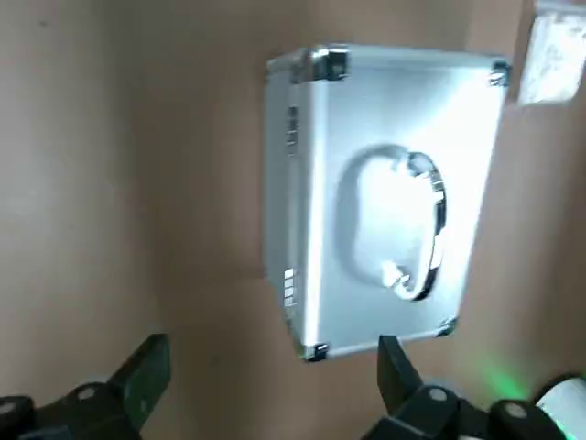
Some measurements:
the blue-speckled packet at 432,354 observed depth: no blue-speckled packet visible
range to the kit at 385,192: 26.5 centimeters
